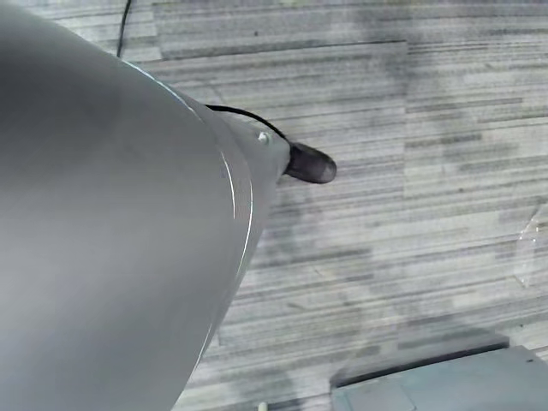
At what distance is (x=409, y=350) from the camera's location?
71.2 centimetres

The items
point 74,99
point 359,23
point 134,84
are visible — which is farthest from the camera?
point 359,23

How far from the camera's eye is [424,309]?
688 millimetres

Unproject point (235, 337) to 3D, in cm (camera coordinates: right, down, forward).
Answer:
(-12.0, 32.6, 66.7)

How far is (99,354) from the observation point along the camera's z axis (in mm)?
84

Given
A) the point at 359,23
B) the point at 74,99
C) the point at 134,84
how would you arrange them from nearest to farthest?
the point at 74,99
the point at 134,84
the point at 359,23

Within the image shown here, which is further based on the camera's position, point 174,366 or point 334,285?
point 334,285

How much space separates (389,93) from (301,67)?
0.648 ft

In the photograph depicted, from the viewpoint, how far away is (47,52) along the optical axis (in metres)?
0.068

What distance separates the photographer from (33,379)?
2.75 inches

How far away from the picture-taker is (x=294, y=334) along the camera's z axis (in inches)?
26.65

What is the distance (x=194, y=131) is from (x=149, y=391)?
0.115 m

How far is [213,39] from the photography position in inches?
20.20

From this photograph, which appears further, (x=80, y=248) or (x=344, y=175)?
(x=344, y=175)

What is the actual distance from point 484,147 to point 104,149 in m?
0.763

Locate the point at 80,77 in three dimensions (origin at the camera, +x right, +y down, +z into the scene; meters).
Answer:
(-0.053, -0.035, 0.068)

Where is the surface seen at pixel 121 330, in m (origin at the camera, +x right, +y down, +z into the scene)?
(-0.053, 0.040, 0.085)

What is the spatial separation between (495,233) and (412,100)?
409mm

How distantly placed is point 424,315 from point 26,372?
80.3 cm

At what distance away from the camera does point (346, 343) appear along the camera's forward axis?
69.3 cm

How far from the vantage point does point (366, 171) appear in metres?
0.600

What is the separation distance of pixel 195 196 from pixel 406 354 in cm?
81.7

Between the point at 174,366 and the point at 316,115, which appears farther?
the point at 316,115
